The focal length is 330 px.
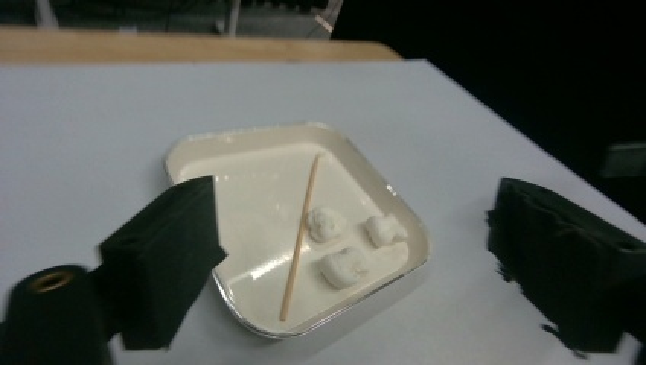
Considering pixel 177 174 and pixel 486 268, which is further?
pixel 486 268

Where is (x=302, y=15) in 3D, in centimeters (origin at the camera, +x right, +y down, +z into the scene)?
(-14.3, -115.2, 226.8)

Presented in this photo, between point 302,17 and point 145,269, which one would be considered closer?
point 145,269

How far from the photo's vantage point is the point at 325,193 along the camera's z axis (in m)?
0.26

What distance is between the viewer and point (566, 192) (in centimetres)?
39.9

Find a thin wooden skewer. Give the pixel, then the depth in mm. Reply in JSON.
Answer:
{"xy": [300, 236], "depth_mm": 222}

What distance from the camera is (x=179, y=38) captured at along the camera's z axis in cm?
39.1

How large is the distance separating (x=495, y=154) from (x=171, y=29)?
1.69 m

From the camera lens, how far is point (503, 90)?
0.80 meters

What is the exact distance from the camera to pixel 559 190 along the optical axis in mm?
397

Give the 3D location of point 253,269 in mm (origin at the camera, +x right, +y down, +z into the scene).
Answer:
(-41, 51, 195)

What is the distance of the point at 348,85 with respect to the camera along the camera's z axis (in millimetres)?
403

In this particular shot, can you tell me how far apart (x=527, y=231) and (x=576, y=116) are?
2.557 feet

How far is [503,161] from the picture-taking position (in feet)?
1.31

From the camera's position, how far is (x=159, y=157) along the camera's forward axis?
0.23 m

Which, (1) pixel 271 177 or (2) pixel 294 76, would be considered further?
(2) pixel 294 76

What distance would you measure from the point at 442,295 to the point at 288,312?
112mm

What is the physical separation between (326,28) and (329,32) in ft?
0.26
